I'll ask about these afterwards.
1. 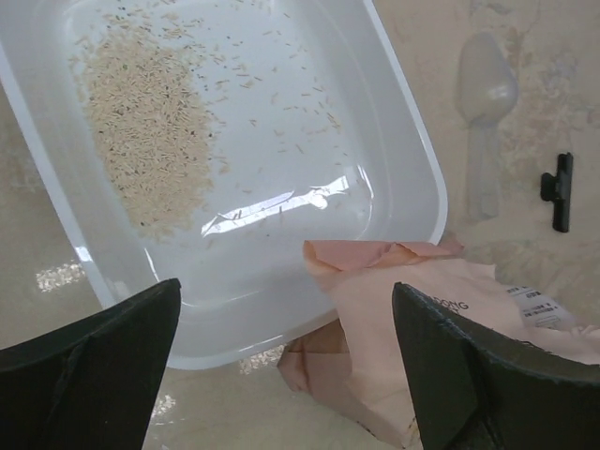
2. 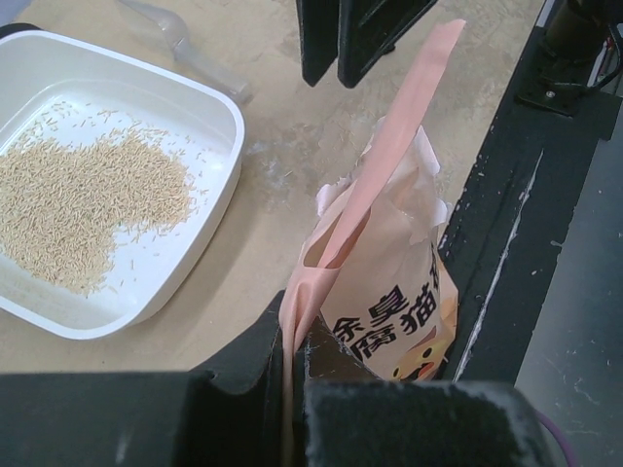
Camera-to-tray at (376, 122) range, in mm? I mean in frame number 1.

345mm

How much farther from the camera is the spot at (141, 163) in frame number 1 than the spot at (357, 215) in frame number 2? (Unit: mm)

216mm

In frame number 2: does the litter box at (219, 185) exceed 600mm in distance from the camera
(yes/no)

no

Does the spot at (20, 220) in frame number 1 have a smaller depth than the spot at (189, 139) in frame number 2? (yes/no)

yes

